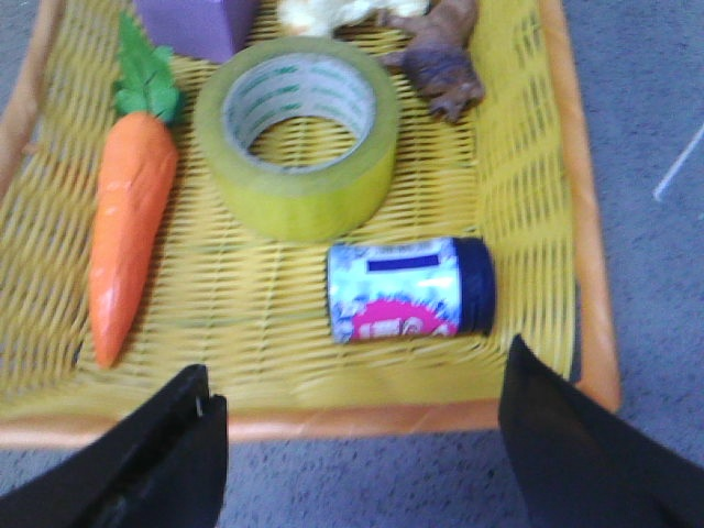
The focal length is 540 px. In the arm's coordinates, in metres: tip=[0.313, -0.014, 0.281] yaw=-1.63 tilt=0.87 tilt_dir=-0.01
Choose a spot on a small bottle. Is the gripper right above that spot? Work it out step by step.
Small bottle: pixel (431, 286)
Where the gripper would land: (384, 486)
Gap right in the picture ≈ 0.028 m
Gap up in the picture ≈ 0.077 m
Picture right, in the arm's axes = (cos(yaw), sin(yaw)) = (cos(-1.63), sin(-1.63)) = (-0.059, -0.998)
Picture up, in the arm's axes = (-sin(yaw), cos(yaw)) = (0.998, -0.059)
Move = gap right · picture right + gap up · picture up = 0.028 · (-0.059, -0.998) + 0.077 · (0.998, -0.059) = (0.075, -0.032) m
New position = tip + move = (0.313, -0.014) + (0.075, -0.032) = (0.388, -0.046) m
Length of the move = √(0.075² + (-0.032)²) = 0.082 m
Lined up (within 0.02 m)? 0.082 ≥ 0.02, so no
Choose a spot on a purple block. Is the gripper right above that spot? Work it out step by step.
Purple block: pixel (209, 30)
Where the gripper would land: (384, 486)
Gap right in the picture ≈ -0.094 m
Gap up in the picture ≈ 0.259 m
Picture right, in the arm's axes = (cos(yaw), sin(yaw)) = (cos(-1.63), sin(-1.63)) = (-0.059, -0.998)
Picture up, in the arm's axes = (-sin(yaw), cos(yaw)) = (0.998, -0.059)
Move = gap right · picture right + gap up · picture up = -0.094 · (-0.059, -0.998) + 0.259 · (0.998, -0.059) = (0.264, 0.079) m
New position = tip + move = (0.313, -0.014) + (0.264, 0.079) = (0.577, 0.065) m
Length of the move = √(0.264² + 0.079²) = 0.276 m
Lined up (within 0.02 m)? 0.276 ≥ 0.02, so no
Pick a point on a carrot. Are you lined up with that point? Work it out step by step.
Carrot: pixel (140, 153)
Where the gripper would land: (384, 486)
Gap right in the picture ≈ -0.126 m
Gap up in the picture ≈ 0.169 m
Picture right, in the arm's axes = (cos(yaw), sin(yaw)) = (cos(-1.63), sin(-1.63)) = (-0.059, -0.998)
Picture up, in the arm's axes = (-sin(yaw), cos(yaw)) = (0.998, -0.059)
Move = gap right · picture right + gap up · picture up = -0.126 · (-0.059, -0.998) + 0.169 · (0.998, -0.059) = (0.176, 0.116) m
New position = tip + move = (0.313, -0.014) + (0.176, 0.116) = (0.489, 0.102) m
Length of the move = √(0.176² + 0.116²) = 0.211 m
Lined up (within 0.02 m)? 0.211 ≥ 0.02, so no
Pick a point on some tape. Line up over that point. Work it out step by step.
Tape: pixel (279, 79)
Where the gripper would land: (384, 486)
Gap right in the picture ≈ -0.050 m
Gap up in the picture ≈ 0.217 m
Picture right, in the arm's axes = (cos(yaw), sin(yaw)) = (cos(-1.63), sin(-1.63)) = (-0.059, -0.998)
Picture up, in the arm's axes = (-sin(yaw), cos(yaw)) = (0.998, -0.059)
Move = gap right · picture right + gap up · picture up = -0.050 · (-0.059, -0.998) + 0.217 · (0.998, -0.059) = (0.220, 0.037) m
New position = tip + move = (0.313, -0.014) + (0.220, 0.037) = (0.533, 0.023) m
Length of the move = √(0.220² + 0.037²) = 0.223 m
Lined up before the move (within 0.02 m)? 0.223 ≥ 0.02, so no
